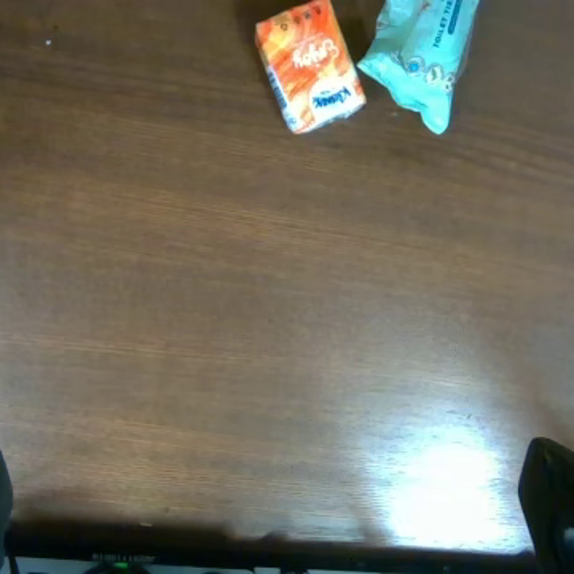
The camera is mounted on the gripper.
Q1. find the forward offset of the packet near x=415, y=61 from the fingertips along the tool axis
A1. ~30 cm.

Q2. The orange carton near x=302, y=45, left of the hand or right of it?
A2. Right.

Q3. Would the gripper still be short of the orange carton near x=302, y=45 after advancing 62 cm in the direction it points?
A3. No.

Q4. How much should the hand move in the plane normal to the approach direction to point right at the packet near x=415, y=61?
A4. Right by 10 cm, up by 6 cm.

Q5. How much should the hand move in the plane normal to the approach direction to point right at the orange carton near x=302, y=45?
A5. Right by 2 cm, up by 7 cm.

